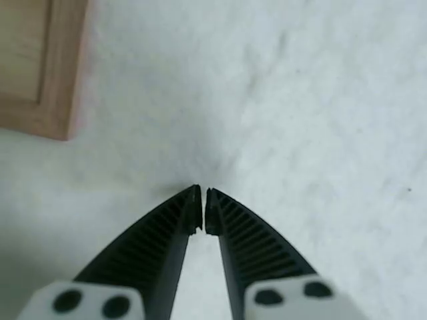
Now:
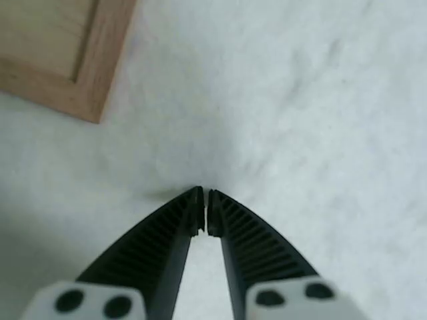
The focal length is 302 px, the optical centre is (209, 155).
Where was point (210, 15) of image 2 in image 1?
[160, 24]
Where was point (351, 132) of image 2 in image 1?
[313, 118]
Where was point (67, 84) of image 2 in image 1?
[32, 107]
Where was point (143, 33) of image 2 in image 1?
[98, 49]
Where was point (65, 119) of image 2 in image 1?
[36, 141]
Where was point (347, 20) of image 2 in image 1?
[292, 12]
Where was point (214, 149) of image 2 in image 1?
[184, 151]
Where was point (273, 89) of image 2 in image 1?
[231, 87]
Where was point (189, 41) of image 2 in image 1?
[144, 52]
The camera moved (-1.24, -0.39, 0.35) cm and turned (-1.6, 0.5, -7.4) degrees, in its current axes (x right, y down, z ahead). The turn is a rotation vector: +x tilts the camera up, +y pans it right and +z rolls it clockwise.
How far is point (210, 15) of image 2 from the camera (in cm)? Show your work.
In image 1: (160, 24)
Lens distortion: small
With the camera's turn undone = (160, 24) rotated by (1.6, -0.5, 7.4) degrees = (175, 8)
Disparity in x = 175 - 210 = -35 px
Pixels from centre = 175 - 209 = -34 px
Depth = (focal length · move right - pixels from centre · move ahead) / disparity = (302 · (-1.24) - (-34) · 0.35) / (-35) = (-374.48 - (-11.9)) / (-35) = -362.58 / (-35) = 10.4 cm
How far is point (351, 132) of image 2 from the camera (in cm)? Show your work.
In image 1: (313, 118)
Lens distortion: small
With the camera's turn undone = (313, 118) rotated by (1.6, -0.5, 7.4) degrees = (315, 123)
Disparity in x = 315 - 351 = -36 px
Pixels from centre = 315 - 209 = 106 px
Depth = (focal length · move right - pixels from centre · move ahead) / disparity = (302 · (-1.24) - 106 · 0.35) / (-36) = (-374.48 - 37.1) / (-36) = -411.58 / (-36) = 11.4 cm
